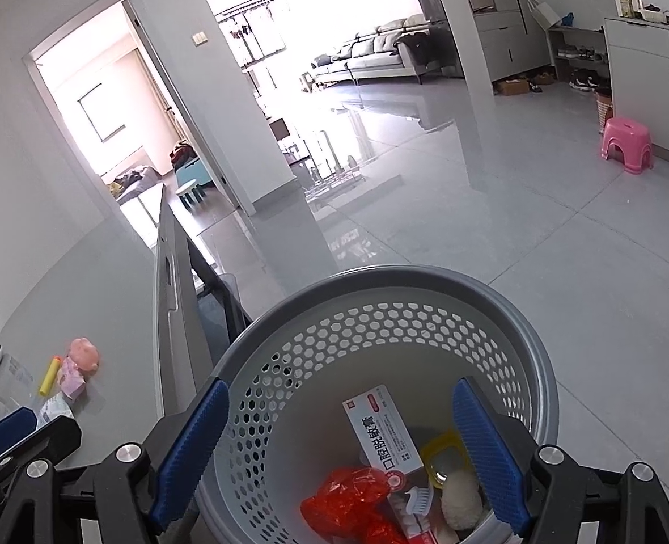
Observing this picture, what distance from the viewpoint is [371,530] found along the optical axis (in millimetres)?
299

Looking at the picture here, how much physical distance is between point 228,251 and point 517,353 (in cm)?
214.9

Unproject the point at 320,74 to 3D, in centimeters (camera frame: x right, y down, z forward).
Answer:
(-26.9, -369.7, 574.7)

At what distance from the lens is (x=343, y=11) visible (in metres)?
4.69

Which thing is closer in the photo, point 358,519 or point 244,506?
point 244,506

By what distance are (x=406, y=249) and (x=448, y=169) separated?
2.499 feet

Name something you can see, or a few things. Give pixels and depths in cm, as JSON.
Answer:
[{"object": "grey perforated basket", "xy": [537, 361], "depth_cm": 18.3}, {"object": "red-and-white box", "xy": [387, 438], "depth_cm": 33.7}, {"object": "red wrapper", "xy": [344, 503], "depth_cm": 27.7}]

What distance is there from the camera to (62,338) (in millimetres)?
449

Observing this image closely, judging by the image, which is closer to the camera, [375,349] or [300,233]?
[375,349]

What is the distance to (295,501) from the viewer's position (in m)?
0.30

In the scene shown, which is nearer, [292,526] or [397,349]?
[292,526]

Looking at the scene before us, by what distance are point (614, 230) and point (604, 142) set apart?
0.75 meters

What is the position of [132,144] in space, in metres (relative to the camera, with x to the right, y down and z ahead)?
(-3.536, -2.308, 5.098)

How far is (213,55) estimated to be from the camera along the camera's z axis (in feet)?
6.06

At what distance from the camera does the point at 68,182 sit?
1755 mm

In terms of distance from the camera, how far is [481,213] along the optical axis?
5.022ft

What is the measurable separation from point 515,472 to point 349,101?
4850 mm

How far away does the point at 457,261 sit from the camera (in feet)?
4.43
